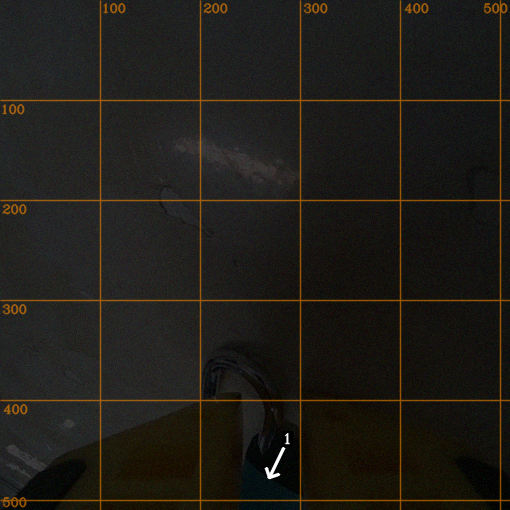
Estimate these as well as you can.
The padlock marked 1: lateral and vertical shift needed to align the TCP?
Left 0.001 m, then down 0.011 m
